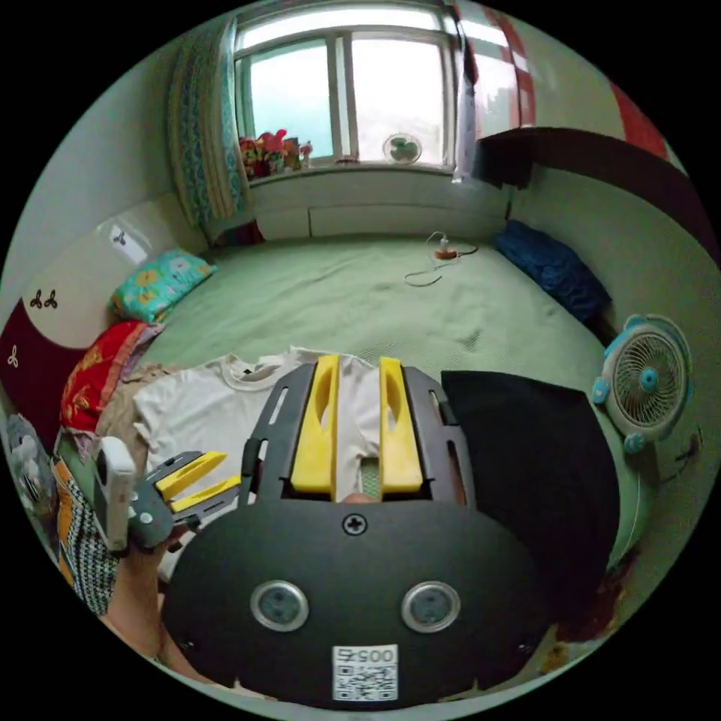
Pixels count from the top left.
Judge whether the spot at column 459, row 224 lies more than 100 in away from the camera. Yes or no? no
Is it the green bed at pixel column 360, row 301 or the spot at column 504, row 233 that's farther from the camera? spot at column 504, row 233
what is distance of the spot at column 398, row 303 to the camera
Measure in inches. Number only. 29.0
